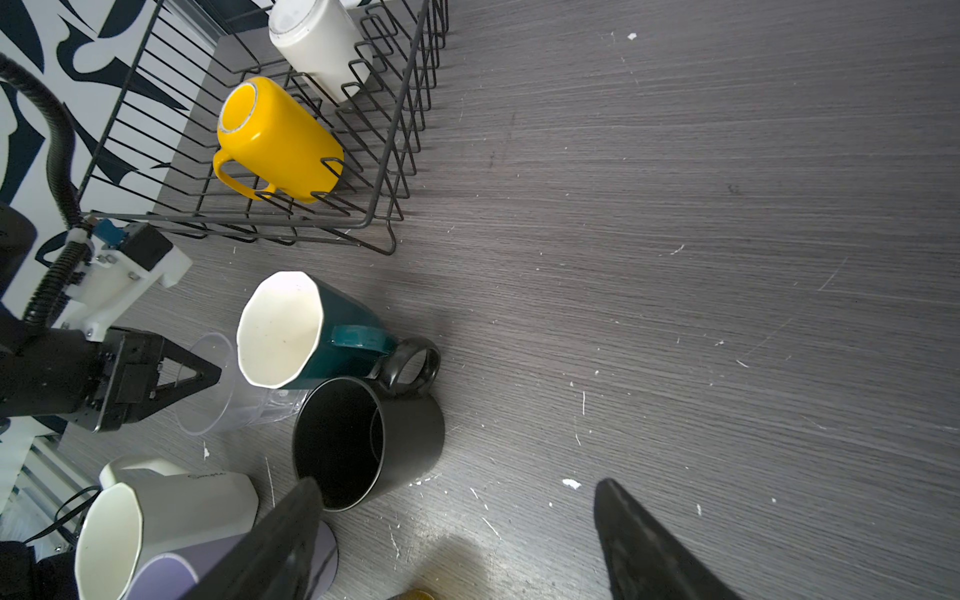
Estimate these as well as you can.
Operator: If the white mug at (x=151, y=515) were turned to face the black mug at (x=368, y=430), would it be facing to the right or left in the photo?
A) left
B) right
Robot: B)
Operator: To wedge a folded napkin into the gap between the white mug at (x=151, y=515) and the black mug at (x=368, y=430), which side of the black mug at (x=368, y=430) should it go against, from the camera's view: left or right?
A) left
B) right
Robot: A)
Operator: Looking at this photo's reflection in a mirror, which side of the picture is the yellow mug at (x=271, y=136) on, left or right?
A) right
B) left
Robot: A)
